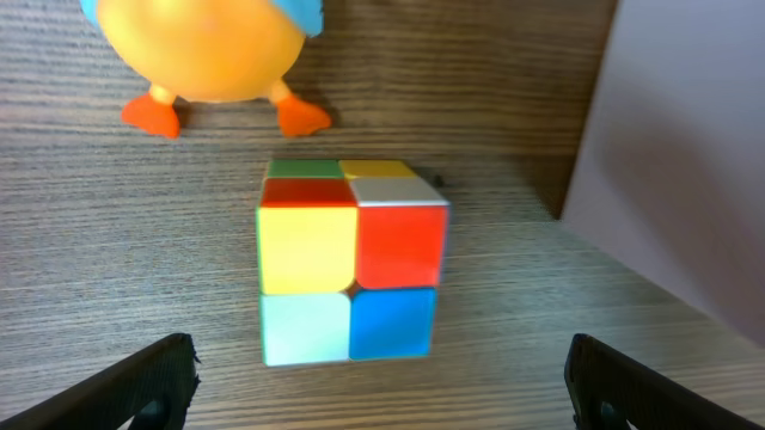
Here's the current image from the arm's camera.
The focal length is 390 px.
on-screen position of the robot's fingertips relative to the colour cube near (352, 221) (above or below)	below
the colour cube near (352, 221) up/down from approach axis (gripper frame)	up 1.1 inches
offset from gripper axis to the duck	left 1.5 inches / up 2.7 inches
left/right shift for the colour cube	left 0.3 inches
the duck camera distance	3.4 inches
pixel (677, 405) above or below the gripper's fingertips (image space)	below
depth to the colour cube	3.9 inches
